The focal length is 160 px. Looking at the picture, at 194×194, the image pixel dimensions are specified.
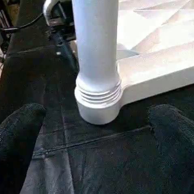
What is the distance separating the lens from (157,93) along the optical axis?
27.2cm

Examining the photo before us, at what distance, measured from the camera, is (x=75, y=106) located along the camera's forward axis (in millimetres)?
267

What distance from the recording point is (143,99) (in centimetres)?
27.0

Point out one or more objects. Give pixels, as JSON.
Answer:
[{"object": "leg", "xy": [96, 48]}]

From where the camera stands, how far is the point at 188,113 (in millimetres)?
246
